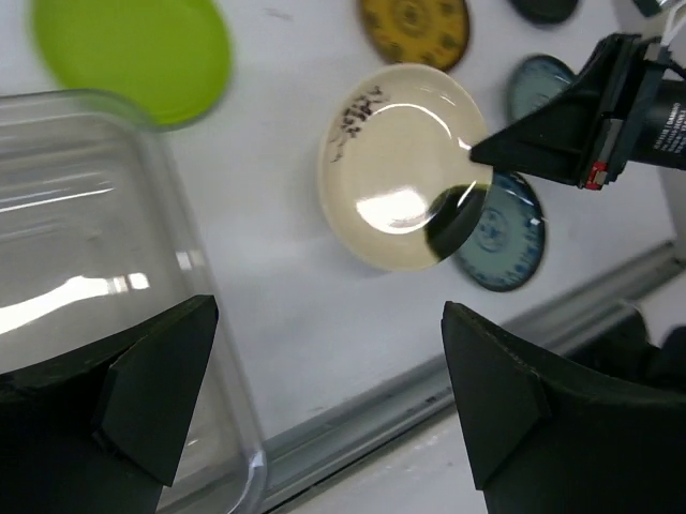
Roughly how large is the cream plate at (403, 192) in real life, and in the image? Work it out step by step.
True size ≈ 15.0 cm
Edges: (355, 253), (458, 84)
Size in the image = √((458 − 355)² + (253 − 84)²) = 198 px
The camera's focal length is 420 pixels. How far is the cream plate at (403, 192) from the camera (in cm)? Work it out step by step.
Depth = focal length × true size ÷ size in the image = 420 × 15.0 ÷ 198 = 31.8 cm
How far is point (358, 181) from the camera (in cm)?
30.9
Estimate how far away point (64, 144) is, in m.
0.329
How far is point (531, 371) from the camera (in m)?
0.083
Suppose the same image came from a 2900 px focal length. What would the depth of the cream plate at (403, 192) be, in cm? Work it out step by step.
Depth = focal length × true size ÷ size in the image = 2900 × 15.0 ÷ 198 = 219.7 cm
